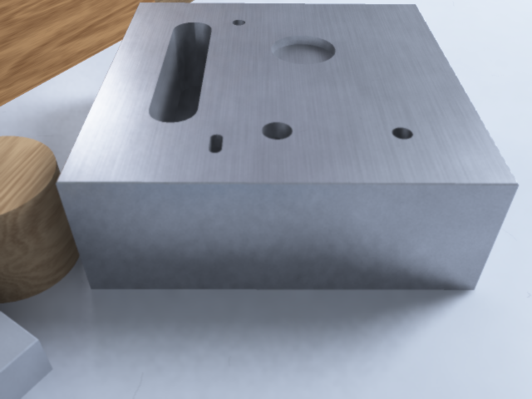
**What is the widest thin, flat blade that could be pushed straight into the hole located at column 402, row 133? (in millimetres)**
Around 8 millimetres.

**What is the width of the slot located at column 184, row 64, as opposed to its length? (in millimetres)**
Around 21 millimetres.

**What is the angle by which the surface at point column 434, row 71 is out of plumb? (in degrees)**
Around 90°.

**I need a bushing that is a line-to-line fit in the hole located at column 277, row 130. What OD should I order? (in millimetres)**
Around 12 millimetres.

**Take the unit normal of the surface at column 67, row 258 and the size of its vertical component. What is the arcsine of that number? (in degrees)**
Around 0°.

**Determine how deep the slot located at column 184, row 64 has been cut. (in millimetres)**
Around 40 millimetres.

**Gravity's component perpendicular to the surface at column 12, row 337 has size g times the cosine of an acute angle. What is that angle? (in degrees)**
Around 0°.

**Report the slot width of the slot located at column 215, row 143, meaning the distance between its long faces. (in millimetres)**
Around 5 millimetres.

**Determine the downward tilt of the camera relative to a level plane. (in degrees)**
Around 41°.

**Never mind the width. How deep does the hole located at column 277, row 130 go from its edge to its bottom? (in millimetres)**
Around 8 millimetres.

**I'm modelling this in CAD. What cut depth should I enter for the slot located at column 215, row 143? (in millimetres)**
Around 6 millimetres.

